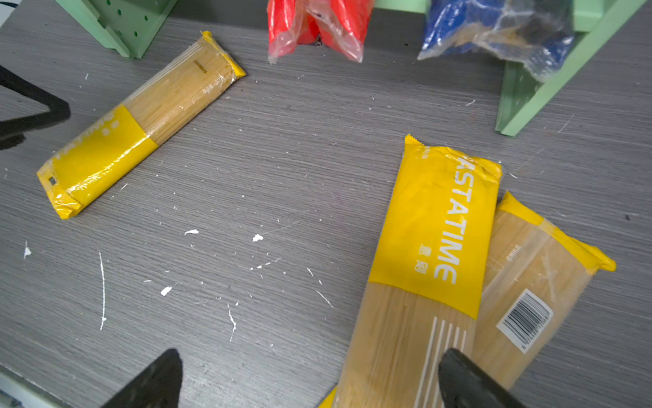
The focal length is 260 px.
1. Give me the range from the camera to the spot at x=501, y=379. Report lengths in cm.
19.5 cm
2. Q: distance between the spot at x=463, y=217 and the spot at x=76, y=316, in cm?
38.8 cm
3. Calculate the distance from the spot at x=398, y=107 to the spot at x=501, y=379. Report lengths in cm.
25.5 cm
4. I'm wondering how far the spot at x=471, y=373 is from the spot at x=547, y=202. Report lengths in cm.
25.1 cm
5. Ranking the spot at x=567, y=397 and the spot at x=471, y=373 by distance from the camera, which comes out farther?
the spot at x=567, y=397
